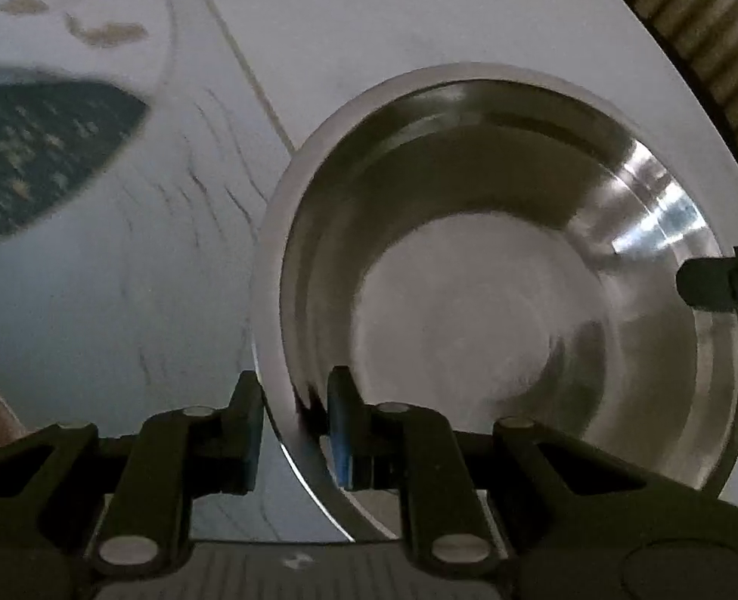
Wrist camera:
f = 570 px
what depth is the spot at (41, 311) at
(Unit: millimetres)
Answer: 209 millimetres
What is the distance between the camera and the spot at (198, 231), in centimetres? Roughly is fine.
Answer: 24 centimetres
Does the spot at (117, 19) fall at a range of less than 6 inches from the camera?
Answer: Nope
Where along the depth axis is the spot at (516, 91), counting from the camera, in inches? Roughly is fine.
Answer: 8 inches
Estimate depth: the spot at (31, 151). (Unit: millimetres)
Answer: 229 millimetres
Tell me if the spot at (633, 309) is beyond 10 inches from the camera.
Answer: Nope
